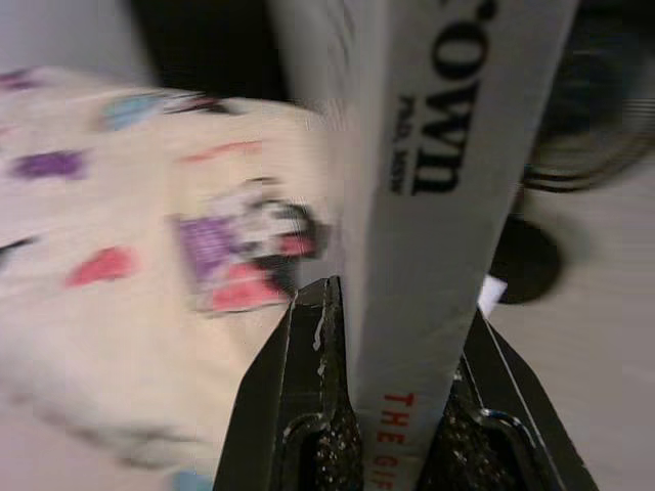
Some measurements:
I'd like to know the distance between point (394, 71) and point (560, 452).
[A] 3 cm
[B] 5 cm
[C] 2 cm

B

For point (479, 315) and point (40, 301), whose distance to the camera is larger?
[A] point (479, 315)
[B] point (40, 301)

B

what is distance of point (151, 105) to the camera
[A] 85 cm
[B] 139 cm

A

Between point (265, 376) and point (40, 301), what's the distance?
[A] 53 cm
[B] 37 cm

A

